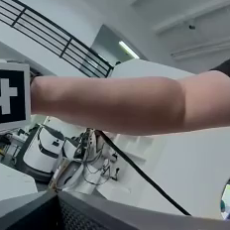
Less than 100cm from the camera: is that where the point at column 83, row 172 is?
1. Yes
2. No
2
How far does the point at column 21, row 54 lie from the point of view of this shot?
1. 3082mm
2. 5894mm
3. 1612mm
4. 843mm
1
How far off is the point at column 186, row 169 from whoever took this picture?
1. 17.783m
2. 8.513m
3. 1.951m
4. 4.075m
3
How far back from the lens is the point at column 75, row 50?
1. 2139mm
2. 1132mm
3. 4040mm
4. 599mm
3
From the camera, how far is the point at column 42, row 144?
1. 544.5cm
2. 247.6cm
2
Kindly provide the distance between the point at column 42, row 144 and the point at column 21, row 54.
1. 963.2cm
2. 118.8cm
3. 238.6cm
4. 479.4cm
3
